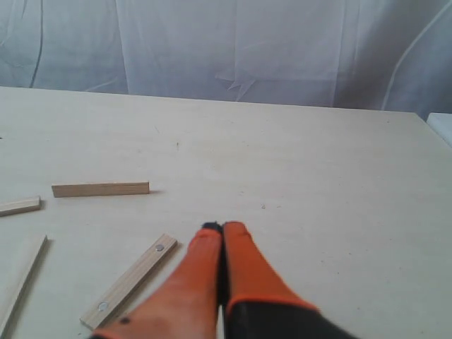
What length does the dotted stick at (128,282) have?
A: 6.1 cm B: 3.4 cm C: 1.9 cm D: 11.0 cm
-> D
